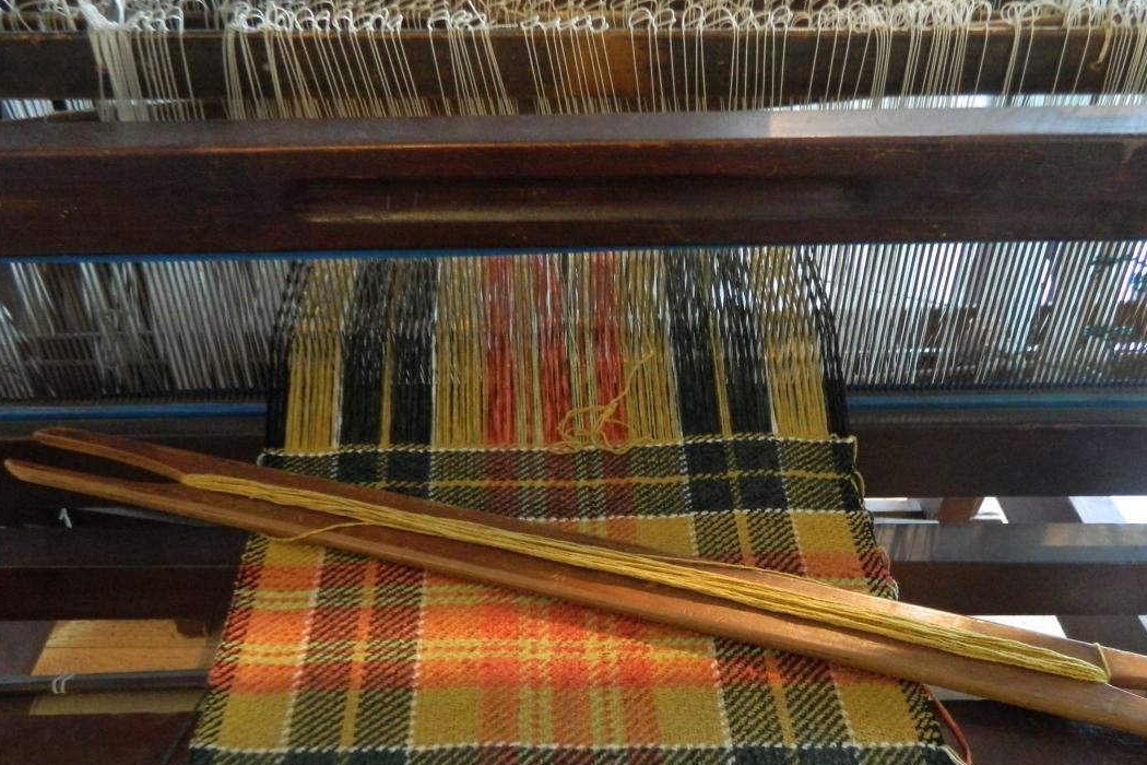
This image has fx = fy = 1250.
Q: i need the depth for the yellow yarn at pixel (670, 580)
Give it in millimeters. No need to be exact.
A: 731 mm
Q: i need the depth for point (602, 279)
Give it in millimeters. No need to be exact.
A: 885 mm
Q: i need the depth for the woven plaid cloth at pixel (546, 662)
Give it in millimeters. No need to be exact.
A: 724 mm
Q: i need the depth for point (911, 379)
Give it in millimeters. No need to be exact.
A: 910 mm
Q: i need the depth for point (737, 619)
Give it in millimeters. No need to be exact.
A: 721 mm
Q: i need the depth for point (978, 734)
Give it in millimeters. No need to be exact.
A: 698 mm
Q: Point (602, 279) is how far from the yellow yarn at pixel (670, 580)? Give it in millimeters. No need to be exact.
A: 258 mm
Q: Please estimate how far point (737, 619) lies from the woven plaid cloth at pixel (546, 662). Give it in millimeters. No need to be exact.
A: 113 mm
